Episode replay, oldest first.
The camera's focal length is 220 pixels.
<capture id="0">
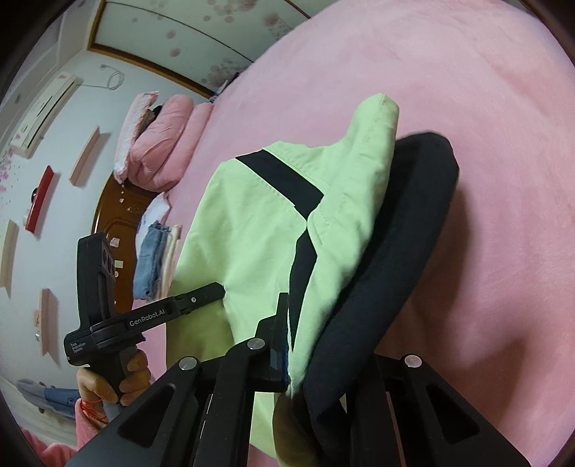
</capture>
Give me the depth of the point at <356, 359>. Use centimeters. approximately 6.2 centimetres
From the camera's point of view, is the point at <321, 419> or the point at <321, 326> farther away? the point at <321, 326>
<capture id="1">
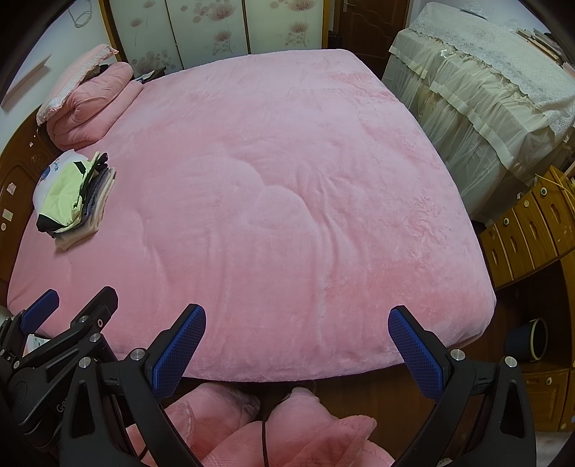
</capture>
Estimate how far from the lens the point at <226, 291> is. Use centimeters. approximately 52.4 centimetres
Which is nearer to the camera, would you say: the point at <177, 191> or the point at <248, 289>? the point at <248, 289>
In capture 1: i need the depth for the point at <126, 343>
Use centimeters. approximately 43.8 centimetres
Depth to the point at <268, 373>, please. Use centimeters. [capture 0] approximately 6.7 centimetres
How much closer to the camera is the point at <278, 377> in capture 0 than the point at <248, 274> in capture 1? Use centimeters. 47.9 centimetres
